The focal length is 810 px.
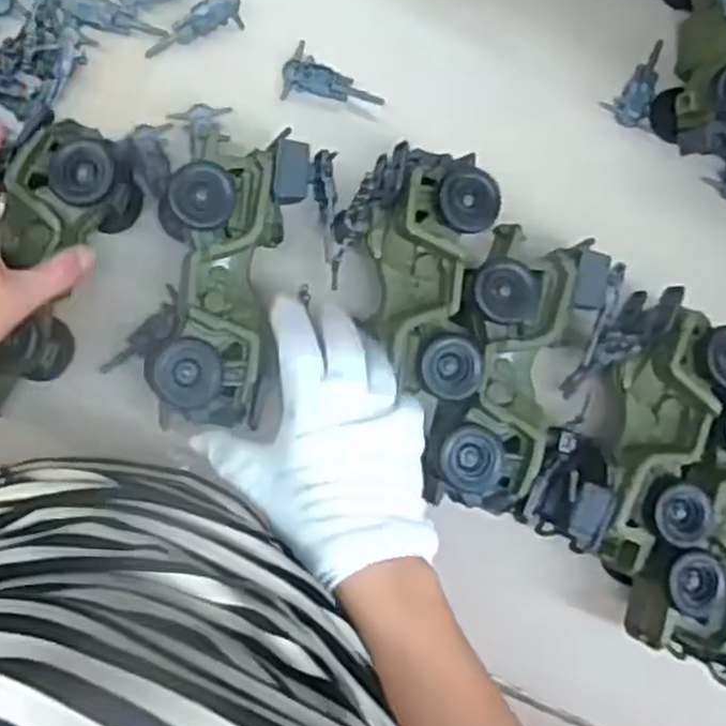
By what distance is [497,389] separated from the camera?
0.593 m

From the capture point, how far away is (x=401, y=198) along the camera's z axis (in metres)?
0.547

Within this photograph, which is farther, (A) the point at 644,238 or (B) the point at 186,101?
(A) the point at 644,238

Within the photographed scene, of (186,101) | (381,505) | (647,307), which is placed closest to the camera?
(381,505)

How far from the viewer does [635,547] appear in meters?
0.630

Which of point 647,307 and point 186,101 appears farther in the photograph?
point 647,307

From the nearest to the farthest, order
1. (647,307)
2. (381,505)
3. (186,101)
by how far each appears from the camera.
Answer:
(381,505) < (186,101) < (647,307)

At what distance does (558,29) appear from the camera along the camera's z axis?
0.654 meters

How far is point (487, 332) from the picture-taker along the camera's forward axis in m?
0.586

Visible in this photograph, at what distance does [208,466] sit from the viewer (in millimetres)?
492

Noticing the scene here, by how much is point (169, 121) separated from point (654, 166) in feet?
1.272

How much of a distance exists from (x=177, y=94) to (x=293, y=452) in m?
0.282

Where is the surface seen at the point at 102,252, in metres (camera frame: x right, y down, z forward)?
(-0.193, -0.082, 0.569)

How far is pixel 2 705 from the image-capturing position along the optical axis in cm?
19.4

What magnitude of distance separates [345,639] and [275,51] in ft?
1.357

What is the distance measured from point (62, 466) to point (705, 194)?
54.7cm

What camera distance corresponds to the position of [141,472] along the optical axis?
16.76 inches

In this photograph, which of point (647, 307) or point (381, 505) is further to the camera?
point (647, 307)

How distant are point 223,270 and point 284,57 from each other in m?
0.180

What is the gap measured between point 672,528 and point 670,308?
149mm

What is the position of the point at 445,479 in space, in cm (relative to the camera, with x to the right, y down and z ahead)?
(5.1, 7.3, 57.0)

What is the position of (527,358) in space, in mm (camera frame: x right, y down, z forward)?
(112, -8, 604)

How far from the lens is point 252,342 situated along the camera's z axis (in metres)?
0.504
